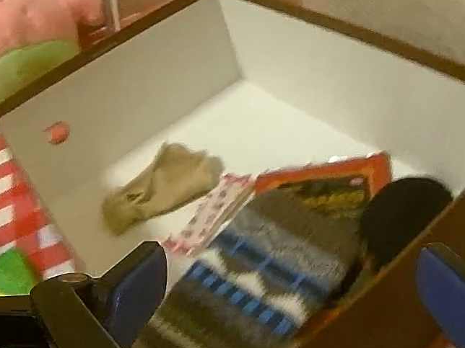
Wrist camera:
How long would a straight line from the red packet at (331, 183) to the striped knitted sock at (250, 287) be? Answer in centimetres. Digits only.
12.1
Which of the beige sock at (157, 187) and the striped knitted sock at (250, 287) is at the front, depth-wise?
striped knitted sock
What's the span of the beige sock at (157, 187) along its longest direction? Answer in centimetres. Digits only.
10.6
